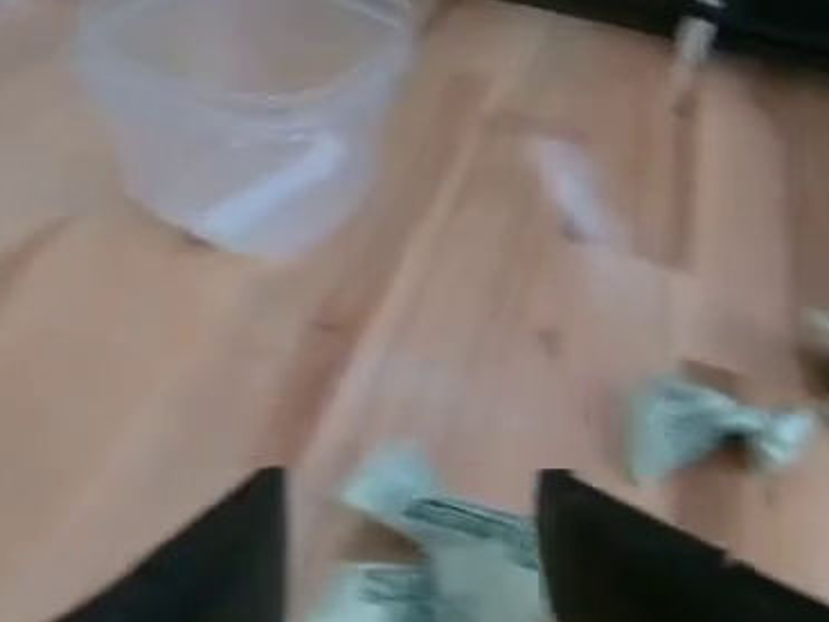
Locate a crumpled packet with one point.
(429, 578)

